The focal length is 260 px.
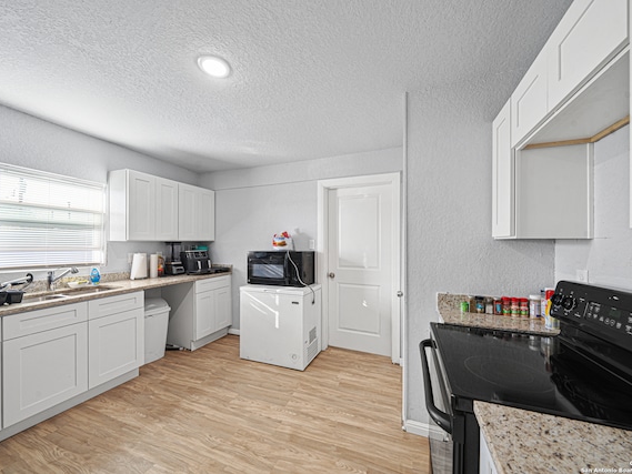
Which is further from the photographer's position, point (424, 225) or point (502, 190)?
point (424, 225)

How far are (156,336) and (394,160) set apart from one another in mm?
3311

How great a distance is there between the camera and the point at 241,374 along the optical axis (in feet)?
8.59

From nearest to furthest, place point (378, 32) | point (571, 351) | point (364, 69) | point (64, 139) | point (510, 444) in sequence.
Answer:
point (510, 444) → point (571, 351) → point (378, 32) → point (364, 69) → point (64, 139)

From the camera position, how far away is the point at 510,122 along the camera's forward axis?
130 cm

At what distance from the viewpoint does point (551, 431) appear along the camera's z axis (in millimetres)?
583

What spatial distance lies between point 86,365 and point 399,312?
286cm

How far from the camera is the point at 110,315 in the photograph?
7.55 feet

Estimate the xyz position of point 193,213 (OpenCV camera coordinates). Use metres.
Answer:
(-1.68, -0.32, 3.64)

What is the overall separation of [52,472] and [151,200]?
94.2 inches

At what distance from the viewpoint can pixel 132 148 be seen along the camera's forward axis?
309cm

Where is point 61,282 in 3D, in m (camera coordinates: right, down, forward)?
(-2.39, 0.43, 2.51)

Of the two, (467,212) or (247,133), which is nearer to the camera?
(467,212)

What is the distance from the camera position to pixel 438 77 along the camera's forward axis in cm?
168

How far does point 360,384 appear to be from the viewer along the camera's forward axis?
95.4 inches

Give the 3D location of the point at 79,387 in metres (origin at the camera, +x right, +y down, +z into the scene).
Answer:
(-1.84, 1.17, 2.07)

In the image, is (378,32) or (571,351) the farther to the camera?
(378,32)

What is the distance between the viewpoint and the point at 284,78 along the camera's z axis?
1747mm

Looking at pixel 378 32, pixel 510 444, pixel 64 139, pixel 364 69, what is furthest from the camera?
pixel 64 139

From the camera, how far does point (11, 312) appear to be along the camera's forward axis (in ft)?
5.63

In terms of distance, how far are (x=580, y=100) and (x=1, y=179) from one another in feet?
12.0

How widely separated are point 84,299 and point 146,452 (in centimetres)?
124

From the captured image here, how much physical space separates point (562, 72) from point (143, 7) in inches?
68.3
